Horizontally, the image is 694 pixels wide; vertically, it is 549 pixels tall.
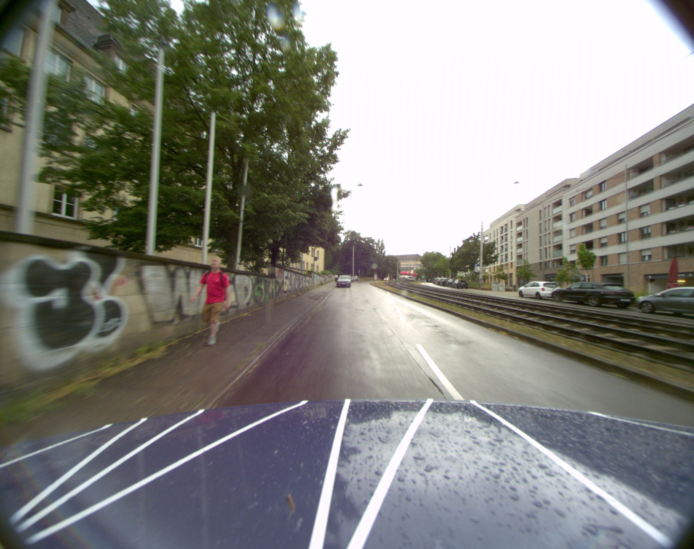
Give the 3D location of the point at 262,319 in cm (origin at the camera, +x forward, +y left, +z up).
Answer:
(824, 291, -144)

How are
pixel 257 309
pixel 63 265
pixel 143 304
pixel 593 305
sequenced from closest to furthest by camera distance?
pixel 63 265
pixel 143 304
pixel 257 309
pixel 593 305

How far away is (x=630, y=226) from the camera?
3303cm

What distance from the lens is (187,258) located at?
22.8 meters

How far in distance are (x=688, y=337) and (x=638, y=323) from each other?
1.54m

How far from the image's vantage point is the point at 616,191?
116 feet

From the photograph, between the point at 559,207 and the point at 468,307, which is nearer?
the point at 468,307

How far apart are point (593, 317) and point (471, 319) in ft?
21.6

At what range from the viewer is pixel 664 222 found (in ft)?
95.7

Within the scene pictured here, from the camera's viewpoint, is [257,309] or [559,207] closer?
[257,309]

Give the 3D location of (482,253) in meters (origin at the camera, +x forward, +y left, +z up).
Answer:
(38.68, -21.26, 3.69)

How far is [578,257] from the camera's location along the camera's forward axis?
68.2ft

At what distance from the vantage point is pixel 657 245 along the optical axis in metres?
29.6

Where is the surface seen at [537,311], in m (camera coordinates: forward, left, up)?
(11.82, -9.16, -1.68)

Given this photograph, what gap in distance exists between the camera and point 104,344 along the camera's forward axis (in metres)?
3.55

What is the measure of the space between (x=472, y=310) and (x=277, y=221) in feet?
32.2

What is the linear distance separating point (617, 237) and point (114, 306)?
5307 cm

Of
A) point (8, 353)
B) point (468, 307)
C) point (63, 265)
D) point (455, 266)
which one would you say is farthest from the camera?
point (455, 266)

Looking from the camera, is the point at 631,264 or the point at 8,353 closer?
the point at 8,353

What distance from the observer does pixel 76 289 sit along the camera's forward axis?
3181 mm

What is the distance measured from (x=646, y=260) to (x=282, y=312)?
4628cm

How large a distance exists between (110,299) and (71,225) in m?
17.3

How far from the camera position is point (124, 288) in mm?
3840
